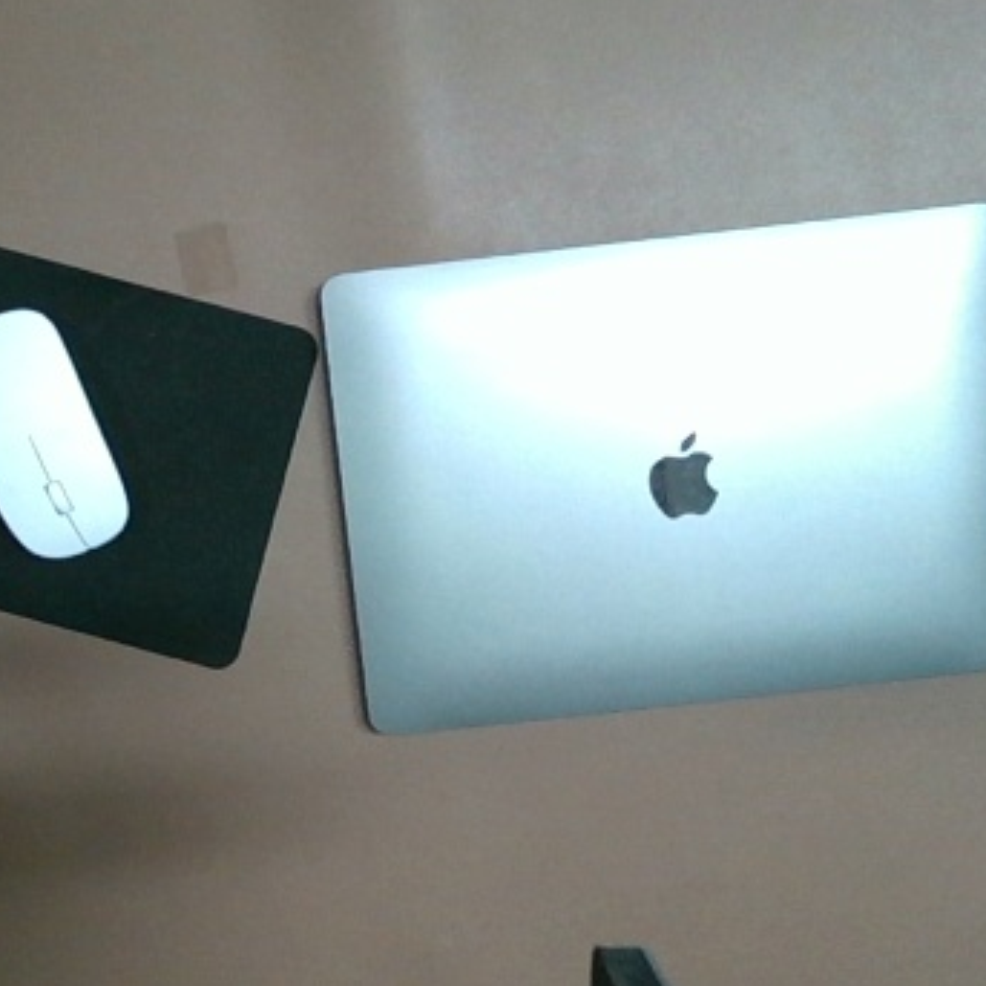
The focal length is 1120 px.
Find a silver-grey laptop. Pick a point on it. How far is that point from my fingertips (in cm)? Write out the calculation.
Where the fingertips would meet: pixel (269, 976), depth: about 16.4 cm
Silver-grey laptop: pixel (679, 470), depth: about 50.5 cm
Forward = object depth - fingertip depth = 50.5 - 16.4 = 34.1 cm
Right of the fingertips: about 16.5 cm
Down from the fingertips: about -10.1 cm
Total distance = sqrt(forward^2 + right^2 + down^2) = sqrt(34.1^2 + 16.5^2 + (-10.1)^2) = 39.2 cm
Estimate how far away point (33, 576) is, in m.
0.520
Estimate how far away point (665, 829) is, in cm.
53.2
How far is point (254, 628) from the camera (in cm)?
52.2
